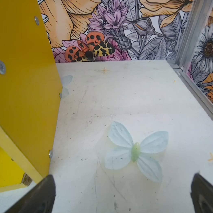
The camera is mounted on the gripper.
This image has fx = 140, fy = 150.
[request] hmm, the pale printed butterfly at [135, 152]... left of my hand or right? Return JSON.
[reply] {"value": "right"}
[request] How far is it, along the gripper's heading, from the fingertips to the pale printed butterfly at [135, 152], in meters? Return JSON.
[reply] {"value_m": 0.100}
